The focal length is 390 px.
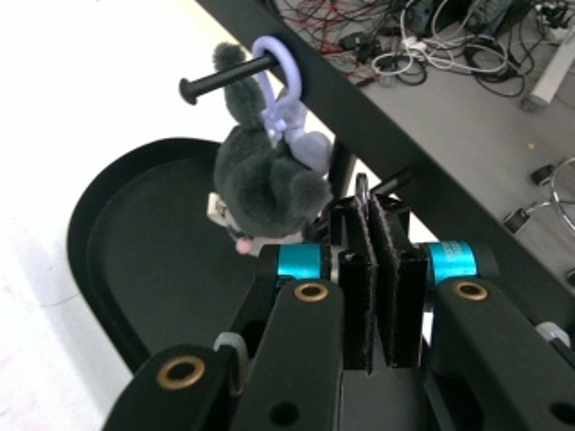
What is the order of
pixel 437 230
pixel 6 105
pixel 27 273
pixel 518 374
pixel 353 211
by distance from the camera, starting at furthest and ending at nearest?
pixel 6 105 > pixel 27 273 > pixel 437 230 > pixel 353 211 > pixel 518 374

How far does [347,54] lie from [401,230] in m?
1.408

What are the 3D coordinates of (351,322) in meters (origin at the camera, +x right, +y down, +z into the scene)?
(0.014, 0.023, 0.082)

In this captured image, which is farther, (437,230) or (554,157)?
(554,157)

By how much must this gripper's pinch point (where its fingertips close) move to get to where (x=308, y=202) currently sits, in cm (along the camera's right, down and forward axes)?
(-1.1, -1.2, 5.4)

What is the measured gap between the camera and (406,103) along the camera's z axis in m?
1.275

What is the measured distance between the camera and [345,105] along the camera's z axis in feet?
0.433

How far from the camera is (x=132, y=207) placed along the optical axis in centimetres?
31.7

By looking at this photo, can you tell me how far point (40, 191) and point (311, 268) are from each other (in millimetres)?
309

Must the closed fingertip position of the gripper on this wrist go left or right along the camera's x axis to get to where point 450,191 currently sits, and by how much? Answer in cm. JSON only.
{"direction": "right", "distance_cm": 2.8}

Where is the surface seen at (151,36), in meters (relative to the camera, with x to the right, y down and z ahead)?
(-0.137, -0.182, 0.411)

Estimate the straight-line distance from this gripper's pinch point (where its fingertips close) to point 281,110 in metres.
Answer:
0.076

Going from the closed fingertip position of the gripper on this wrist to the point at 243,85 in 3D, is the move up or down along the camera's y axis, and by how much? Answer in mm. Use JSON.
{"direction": "up", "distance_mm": 67}

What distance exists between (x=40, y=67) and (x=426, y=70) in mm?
1260

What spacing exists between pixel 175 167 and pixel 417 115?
1098 millimetres

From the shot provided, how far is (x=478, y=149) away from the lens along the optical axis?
119.6 cm

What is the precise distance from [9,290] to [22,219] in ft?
0.179

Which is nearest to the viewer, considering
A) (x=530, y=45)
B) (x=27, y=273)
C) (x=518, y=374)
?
(x=518, y=374)

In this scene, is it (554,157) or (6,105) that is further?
(554,157)

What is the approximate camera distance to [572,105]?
130.4 centimetres

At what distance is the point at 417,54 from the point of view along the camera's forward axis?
4.479 feet

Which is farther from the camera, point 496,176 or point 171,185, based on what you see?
point 496,176

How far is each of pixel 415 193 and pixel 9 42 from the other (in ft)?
1.438

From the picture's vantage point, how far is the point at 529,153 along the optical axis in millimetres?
1194

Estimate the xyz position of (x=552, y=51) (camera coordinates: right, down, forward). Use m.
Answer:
(1.044, -0.651, 1.435)

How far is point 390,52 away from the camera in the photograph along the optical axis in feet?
4.468

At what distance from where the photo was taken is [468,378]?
57 millimetres
